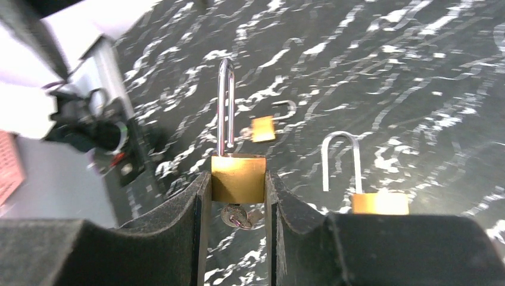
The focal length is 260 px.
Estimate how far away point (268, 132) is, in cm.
37.9
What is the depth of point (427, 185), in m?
0.29
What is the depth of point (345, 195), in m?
0.32
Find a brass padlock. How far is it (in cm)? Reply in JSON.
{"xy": [262, 124], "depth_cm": 38.5}
